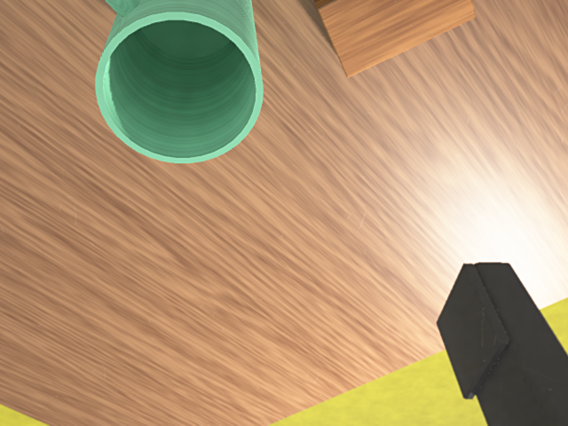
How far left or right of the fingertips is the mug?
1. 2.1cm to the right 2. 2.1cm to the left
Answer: 2
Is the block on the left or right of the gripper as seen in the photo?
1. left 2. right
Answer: 2
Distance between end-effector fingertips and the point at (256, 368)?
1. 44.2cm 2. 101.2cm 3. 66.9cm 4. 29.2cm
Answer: 1
